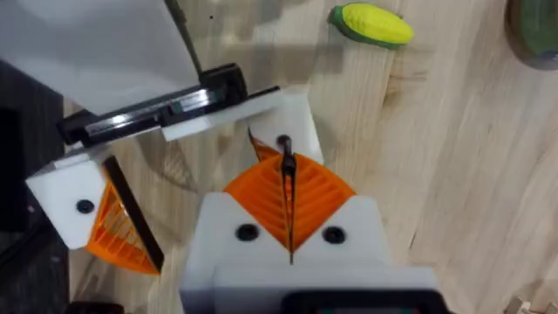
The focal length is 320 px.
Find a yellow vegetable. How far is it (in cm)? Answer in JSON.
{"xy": [370, 24], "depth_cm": 32.6}
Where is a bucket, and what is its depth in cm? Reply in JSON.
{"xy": [536, 31], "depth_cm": 32.7}
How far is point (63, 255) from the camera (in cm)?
132.8
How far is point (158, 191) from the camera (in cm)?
39.0
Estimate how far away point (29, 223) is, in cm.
131.6
